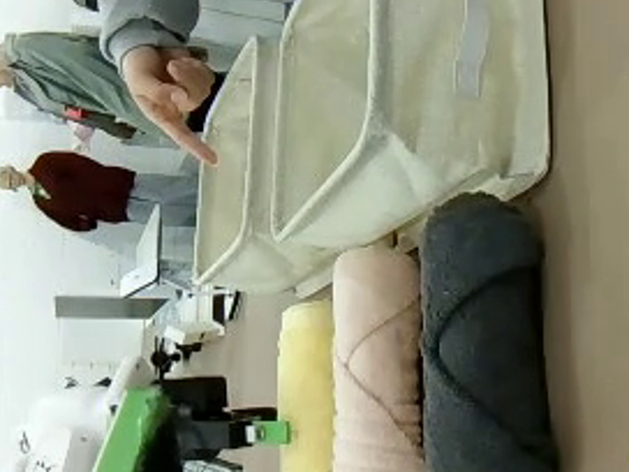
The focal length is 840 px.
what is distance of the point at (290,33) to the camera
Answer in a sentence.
The distance from the camera to the point at (290,33) is 790 millimeters.
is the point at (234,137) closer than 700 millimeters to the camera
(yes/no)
no
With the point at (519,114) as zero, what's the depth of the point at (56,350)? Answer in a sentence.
The front-to-back separation from the point at (519,114) back to the point at (56,350) is 4499 millimeters.
